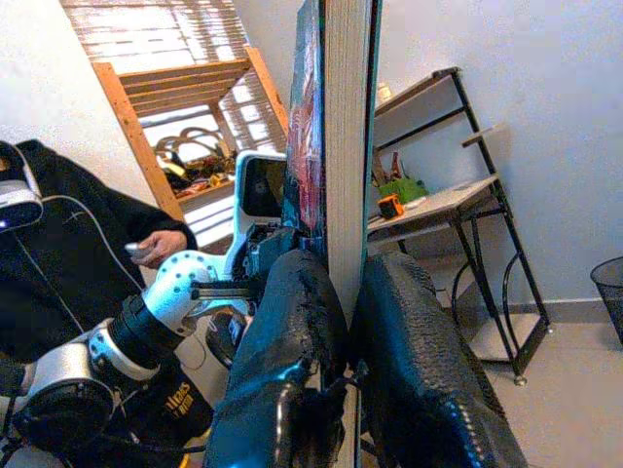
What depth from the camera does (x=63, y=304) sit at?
821 mm

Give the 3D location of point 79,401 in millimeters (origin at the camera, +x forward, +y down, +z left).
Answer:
(298, 132, 175)

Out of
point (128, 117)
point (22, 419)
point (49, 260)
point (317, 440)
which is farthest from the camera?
point (128, 117)

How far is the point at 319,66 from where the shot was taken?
6.8 centimetres

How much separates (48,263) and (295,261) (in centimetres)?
92.6

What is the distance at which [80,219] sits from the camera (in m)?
0.873

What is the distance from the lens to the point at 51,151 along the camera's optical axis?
0.899m

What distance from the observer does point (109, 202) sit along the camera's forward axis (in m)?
0.928

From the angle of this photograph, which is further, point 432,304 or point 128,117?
point 128,117

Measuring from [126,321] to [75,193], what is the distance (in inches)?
27.11

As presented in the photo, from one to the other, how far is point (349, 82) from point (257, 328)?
45 millimetres

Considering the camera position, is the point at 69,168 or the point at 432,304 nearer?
the point at 432,304

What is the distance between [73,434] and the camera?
305mm

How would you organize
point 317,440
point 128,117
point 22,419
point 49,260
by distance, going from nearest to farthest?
point 317,440
point 22,419
point 49,260
point 128,117

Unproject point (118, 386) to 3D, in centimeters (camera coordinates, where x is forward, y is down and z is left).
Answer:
(33.0, 13.4, 16.2)

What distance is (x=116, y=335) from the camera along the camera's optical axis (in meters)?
0.331

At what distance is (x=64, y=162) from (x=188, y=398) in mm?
619

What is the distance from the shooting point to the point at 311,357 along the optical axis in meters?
0.060

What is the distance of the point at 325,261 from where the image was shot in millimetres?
77

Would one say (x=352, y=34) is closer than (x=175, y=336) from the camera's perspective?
Yes

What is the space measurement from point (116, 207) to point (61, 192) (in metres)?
0.113

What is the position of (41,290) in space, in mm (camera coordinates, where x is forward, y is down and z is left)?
(812, 130, 556)
